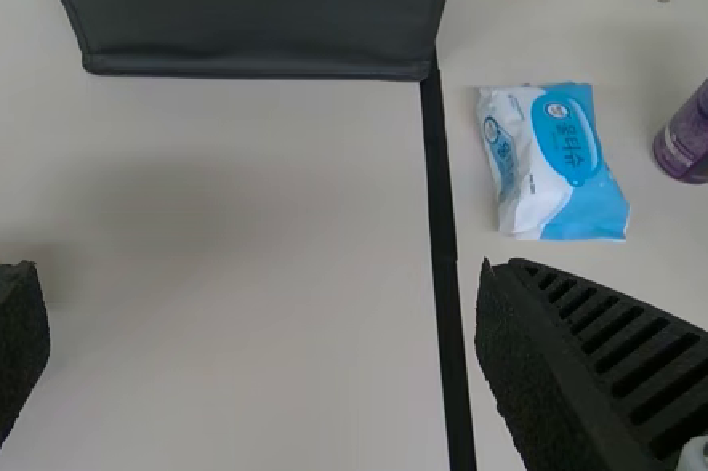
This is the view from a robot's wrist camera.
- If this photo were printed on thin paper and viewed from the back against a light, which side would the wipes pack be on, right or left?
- left
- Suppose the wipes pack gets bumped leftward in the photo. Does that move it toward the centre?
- yes
